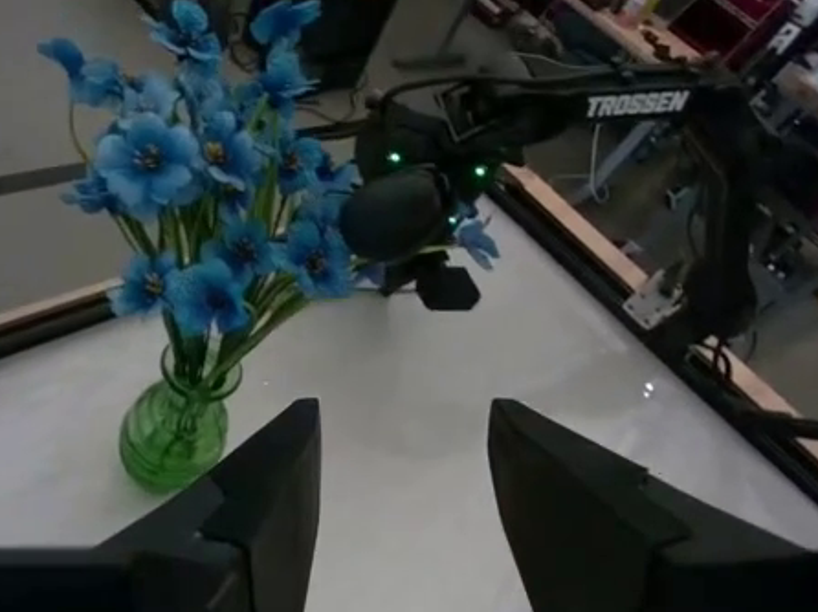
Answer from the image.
finger alignment to the blue flowers near 204,193 (centimetres; count left and up as positive) = [7.2, 2.4]
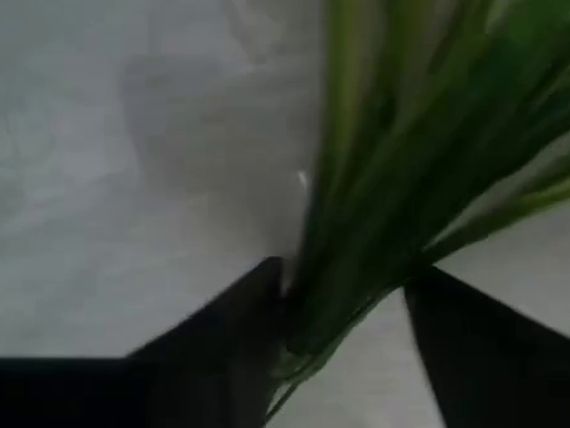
finger alignment to the green leafy sprig near 407,112 (centimetres; count left and up as positive) = [-1.0, 4.3]
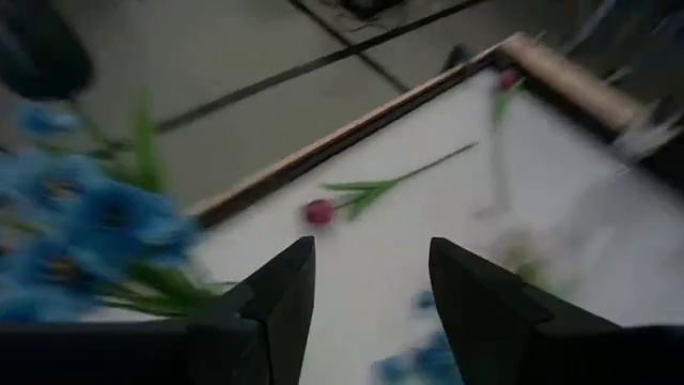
finger alignment to the blue blossoms near 76,226 (centimetres; use signs: + is left and up) = [10.5, 0.4]
